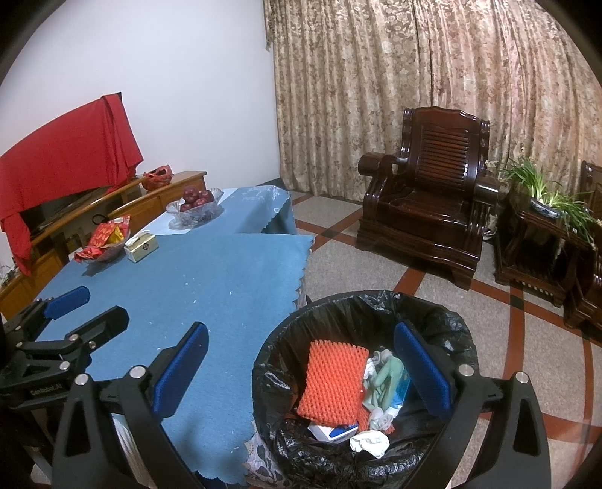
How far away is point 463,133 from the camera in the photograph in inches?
47.15

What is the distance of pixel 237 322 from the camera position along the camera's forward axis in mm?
431

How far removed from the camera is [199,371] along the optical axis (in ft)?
1.102

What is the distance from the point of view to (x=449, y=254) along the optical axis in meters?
1.087

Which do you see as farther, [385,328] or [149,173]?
[149,173]

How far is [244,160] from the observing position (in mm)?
2324

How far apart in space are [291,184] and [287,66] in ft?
4.954

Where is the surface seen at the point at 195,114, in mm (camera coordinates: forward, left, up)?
(1686, 981, 1320)

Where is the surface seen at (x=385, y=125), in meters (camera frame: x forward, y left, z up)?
(1.748, -0.758, 1.185)

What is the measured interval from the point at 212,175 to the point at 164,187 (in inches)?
29.85

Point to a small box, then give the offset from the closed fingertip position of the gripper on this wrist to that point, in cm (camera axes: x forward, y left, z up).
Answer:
(333, 430), offset (17.1, -5.2, -25.2)

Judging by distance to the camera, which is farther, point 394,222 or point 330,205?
point 330,205

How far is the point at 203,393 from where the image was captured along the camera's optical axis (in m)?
0.299

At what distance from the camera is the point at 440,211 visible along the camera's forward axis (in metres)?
1.152

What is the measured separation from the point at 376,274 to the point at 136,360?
1227 mm

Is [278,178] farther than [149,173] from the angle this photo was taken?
Yes

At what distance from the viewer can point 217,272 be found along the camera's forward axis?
22.81 inches

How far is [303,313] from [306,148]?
2.394m
